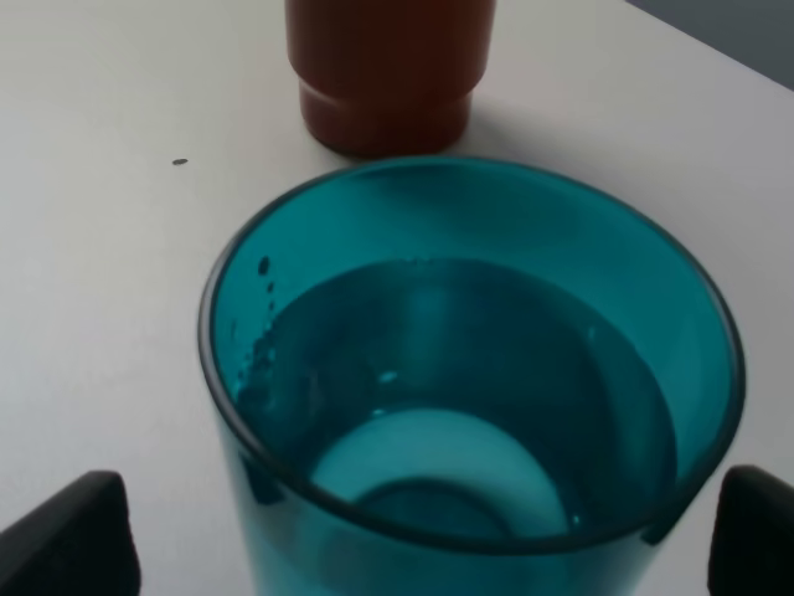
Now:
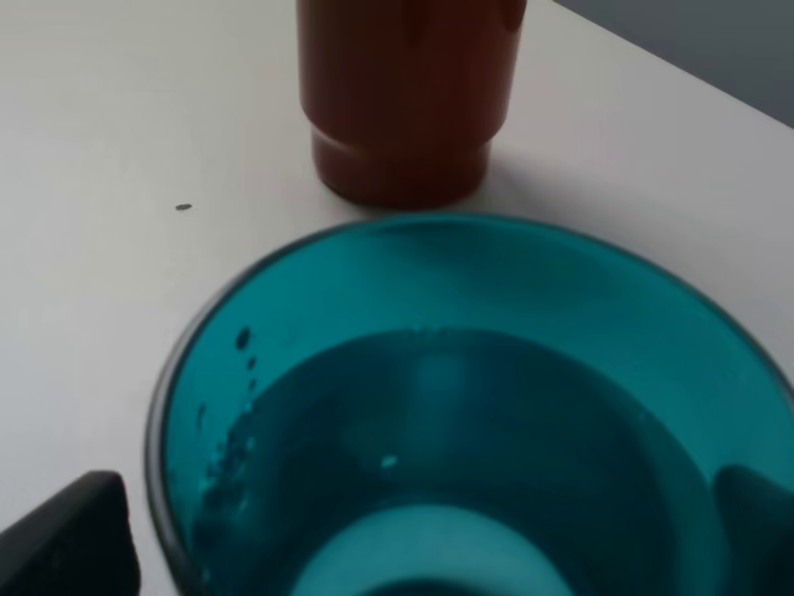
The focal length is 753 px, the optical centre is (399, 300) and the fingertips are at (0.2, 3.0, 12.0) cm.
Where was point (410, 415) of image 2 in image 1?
[405, 336]
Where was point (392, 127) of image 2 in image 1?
[378, 80]
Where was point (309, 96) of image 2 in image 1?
[297, 53]
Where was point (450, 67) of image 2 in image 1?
[432, 22]
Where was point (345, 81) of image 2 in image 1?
[332, 37]
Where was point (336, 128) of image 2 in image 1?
[325, 83]
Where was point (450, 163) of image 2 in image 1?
[435, 112]
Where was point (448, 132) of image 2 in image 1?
[432, 83]
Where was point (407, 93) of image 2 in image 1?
[392, 47]
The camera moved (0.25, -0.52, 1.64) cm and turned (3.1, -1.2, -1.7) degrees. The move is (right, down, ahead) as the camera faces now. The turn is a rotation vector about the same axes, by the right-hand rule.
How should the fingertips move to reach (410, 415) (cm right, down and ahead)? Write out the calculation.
Match in image 1: (405, 336)
Lens distortion: small
Corrected for the turn = (405, 336) rotated by (-3.1, 1.2, 1.7) degrees = (419, 377)
Parallax in y = 377 − 415 = -38 px
Pixels from centre = 377 − 300 = 77 px
Depth = (focal length × move down − pixels from centre × move ahead) ÷ parallax = (753 × (-0.52) − 77 × 1.64) ÷ (-38) = (-391.56 − 126.28) ÷ (-38) = -517.84 ÷ (-38) = 13.6 cm
Right of the camera = (x − centre x) × depth ÷ focal length = (410 − 399) × 13.6 ÷ 753 = 0.2 cm
Down from the camera = (y − centre y) × depth ÷ focal length = (415 − 300) × 13.6 ÷ 753 = 2.1 cm
From the fingertips = (right, down, depth) − fingertips = (0.2, 2.1, 13.6) − (0.2, 3.0, 12.0) = (0.0, -0.9, 1.6) cm
Between the fingers? no
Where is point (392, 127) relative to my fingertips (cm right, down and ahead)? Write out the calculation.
Match in image 1: (378, 80)
Lens distortion: small
Corrected for the turn = (378, 80) rotated by (-3.1, 1.2, 1.7) degrees = (400, 123)
Parallax in x = 400 − 392 = 8 px, too small to triangulate
Estimated depth ≈ 25.4 cm
Right of the camera = (x − centre x) × depth ÷ focal length = (392 − 399) × 25.4 ÷ 753 = -0.2 cm
Down from the camera = (y − centre y) × depth ÷ focal length = (127 − 300) × 25.4 ÷ 753 = -5.8 cm
From the fingertips = (right, down, depth) − fingertips = (-0.2, -5.8, 25.4) − (0.2, 3.0, 12.0) = (-0.4, -8.8, 13.4) cm
Between the fingers? no
